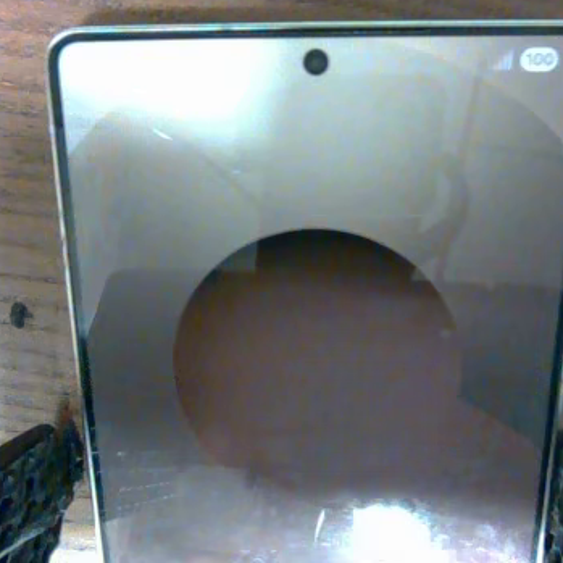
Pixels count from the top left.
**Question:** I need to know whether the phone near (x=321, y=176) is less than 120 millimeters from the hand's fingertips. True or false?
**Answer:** true

